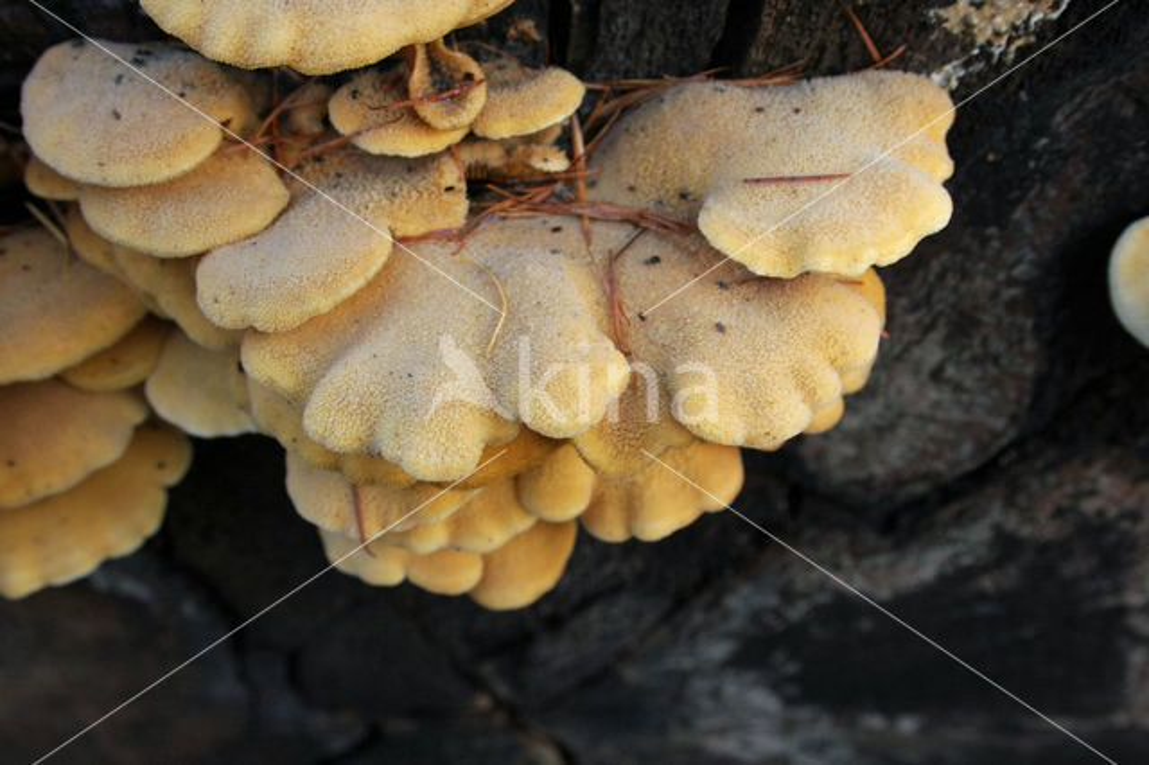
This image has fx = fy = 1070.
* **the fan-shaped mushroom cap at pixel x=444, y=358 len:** 0.067 meters.
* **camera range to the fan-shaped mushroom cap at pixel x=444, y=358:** 0.202 meters.
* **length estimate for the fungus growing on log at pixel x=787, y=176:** 0.072 meters.
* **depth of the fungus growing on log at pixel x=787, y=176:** 0.209 meters.
